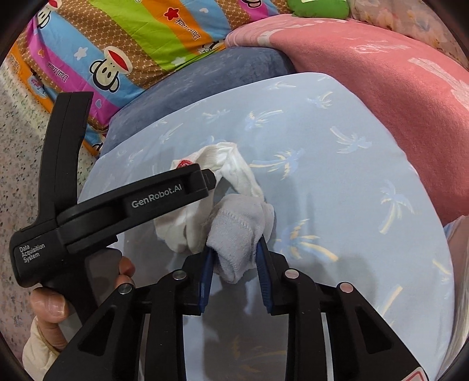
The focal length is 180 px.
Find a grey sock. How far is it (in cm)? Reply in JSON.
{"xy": [238, 221], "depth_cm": 10.2}
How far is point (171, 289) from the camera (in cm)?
6.6
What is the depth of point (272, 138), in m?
0.198
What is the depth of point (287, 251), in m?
0.131
